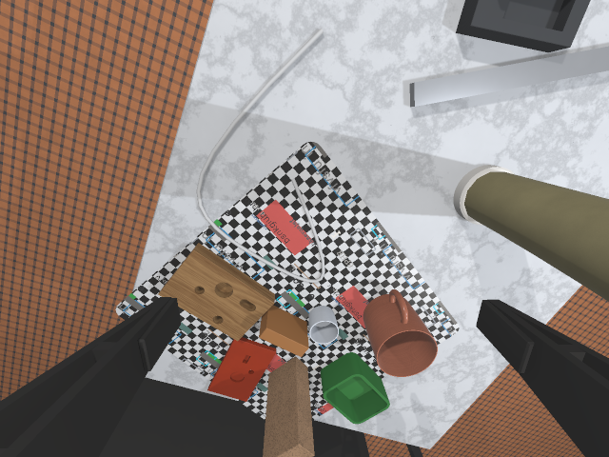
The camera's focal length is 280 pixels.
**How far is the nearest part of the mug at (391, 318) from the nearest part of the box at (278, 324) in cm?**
10.1 centimeters

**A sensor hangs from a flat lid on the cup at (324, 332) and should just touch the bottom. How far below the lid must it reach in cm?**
3.9 centimeters

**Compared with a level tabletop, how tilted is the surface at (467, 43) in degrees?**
0 degrees

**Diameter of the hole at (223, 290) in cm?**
2.9 centimeters

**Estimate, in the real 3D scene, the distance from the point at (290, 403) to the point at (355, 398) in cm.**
19.5 centimeters

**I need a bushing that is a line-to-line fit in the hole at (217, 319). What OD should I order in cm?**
1.7 centimeters

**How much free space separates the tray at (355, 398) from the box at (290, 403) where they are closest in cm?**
2.9 centimeters

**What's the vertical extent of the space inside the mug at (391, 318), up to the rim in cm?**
9.0 centimeters

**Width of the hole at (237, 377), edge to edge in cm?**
2.7 centimeters

